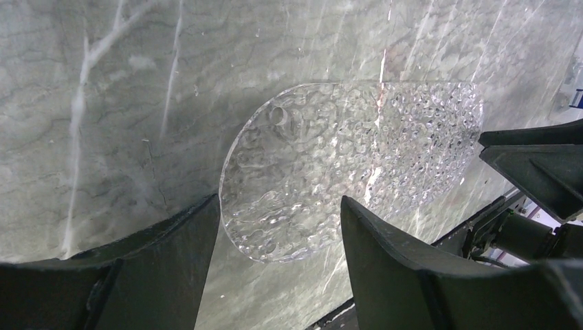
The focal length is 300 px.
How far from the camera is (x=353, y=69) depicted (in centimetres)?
17.9

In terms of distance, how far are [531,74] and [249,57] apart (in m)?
0.386

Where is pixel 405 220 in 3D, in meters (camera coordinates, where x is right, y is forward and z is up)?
(0.112, 0.288, -0.052)

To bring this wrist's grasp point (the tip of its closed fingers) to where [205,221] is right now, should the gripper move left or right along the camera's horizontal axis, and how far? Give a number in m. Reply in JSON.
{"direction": "left", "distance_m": 0.030}

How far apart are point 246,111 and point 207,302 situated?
11.4 centimetres

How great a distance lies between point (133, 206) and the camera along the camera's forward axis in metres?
0.129

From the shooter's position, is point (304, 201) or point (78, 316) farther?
point (304, 201)

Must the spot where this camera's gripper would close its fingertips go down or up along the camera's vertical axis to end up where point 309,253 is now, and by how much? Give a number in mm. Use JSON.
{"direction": "down", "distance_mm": 45}

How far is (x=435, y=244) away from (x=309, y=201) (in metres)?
0.251

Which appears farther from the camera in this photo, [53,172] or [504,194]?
[504,194]

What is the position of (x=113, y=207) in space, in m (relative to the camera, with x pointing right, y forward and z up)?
(-0.074, 0.124, -0.017)

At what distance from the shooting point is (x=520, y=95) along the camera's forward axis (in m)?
0.360

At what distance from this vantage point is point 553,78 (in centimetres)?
41.3

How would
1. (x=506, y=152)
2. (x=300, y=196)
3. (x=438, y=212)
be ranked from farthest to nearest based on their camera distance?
(x=438, y=212), (x=506, y=152), (x=300, y=196)

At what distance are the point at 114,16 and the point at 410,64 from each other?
0.182 meters

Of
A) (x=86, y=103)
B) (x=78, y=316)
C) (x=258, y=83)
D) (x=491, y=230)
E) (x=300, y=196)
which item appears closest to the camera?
(x=78, y=316)

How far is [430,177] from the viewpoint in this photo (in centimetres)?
28.9

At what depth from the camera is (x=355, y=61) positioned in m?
0.177

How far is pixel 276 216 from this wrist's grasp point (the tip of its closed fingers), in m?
0.035

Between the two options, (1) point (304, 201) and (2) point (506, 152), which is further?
(2) point (506, 152)

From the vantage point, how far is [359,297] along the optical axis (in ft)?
0.350

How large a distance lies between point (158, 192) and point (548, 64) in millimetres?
490

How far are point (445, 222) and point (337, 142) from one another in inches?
9.40

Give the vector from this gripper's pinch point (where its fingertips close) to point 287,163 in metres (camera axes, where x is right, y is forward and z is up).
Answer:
(0.004, 0.023, 0.019)

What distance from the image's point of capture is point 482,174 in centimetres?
37.6

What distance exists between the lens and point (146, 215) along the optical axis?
13.4cm

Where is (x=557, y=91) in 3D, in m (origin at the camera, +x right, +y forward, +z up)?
(0.408, 0.448, 0.116)
